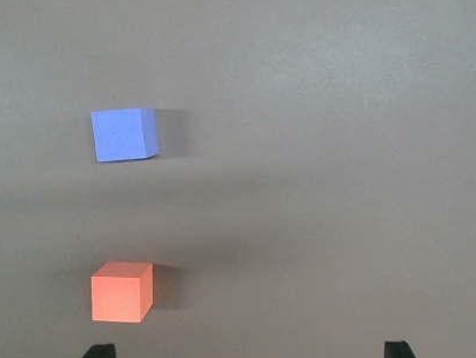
the blue block located at (126,136) - width ... 7.2 cm
